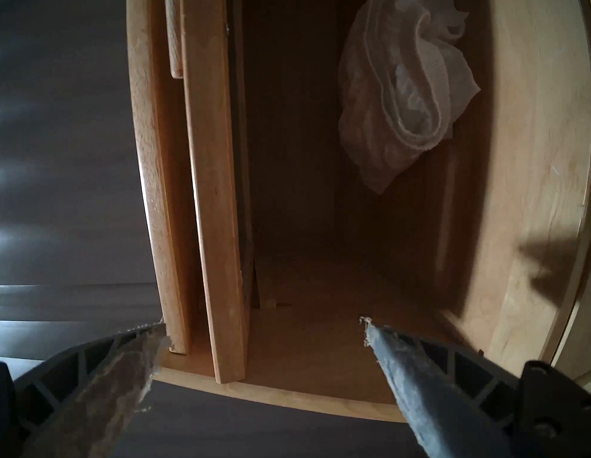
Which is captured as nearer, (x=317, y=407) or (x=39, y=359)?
(x=317, y=407)

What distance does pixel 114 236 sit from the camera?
2.944 ft

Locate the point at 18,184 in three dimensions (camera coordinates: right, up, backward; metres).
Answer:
(-0.940, 0.167, -0.807)

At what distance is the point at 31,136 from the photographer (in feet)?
2.57

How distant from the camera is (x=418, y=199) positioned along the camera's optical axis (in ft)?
0.82

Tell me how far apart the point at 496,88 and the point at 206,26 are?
0.16 m

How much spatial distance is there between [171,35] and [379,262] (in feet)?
0.95

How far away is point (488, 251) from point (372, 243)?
0.575 ft

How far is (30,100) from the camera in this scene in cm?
75.4

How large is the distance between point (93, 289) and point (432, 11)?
1147mm

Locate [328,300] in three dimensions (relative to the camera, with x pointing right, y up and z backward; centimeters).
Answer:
(3.2, -6.6, -26.6)

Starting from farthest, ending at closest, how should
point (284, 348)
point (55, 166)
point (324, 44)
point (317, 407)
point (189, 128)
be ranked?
point (55, 166), point (324, 44), point (284, 348), point (317, 407), point (189, 128)

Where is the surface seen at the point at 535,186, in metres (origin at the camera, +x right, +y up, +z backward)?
(0.126, 0.023, -0.140)

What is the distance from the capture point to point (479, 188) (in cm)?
18.2

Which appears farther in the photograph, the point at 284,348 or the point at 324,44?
the point at 324,44

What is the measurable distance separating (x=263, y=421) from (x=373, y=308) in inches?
44.29

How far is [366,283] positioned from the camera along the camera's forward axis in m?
0.30

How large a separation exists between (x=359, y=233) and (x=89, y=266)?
95.8 centimetres

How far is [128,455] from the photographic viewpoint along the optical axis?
3.505 feet

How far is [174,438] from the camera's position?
42.16 inches

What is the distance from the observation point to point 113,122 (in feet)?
2.68

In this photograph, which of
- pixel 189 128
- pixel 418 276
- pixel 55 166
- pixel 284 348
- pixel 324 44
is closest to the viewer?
pixel 189 128
